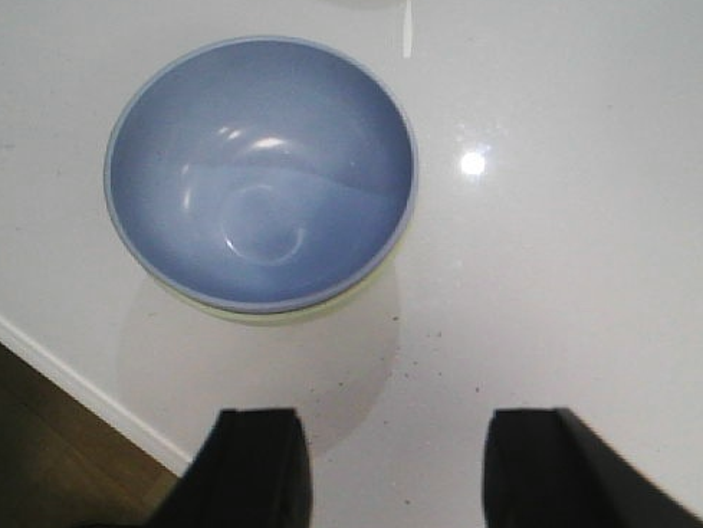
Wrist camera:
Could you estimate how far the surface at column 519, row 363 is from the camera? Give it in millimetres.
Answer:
341 millimetres or so.
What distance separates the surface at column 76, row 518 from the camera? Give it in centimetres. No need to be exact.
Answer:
Estimated at 102 centimetres.
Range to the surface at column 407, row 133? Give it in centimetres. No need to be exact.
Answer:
The camera is 32 centimetres from the surface at column 407, row 133.
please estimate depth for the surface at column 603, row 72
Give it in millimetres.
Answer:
The depth is 411 millimetres.
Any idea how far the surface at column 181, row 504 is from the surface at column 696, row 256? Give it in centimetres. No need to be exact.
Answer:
Close to 34 centimetres.
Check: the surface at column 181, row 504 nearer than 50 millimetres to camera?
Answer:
no
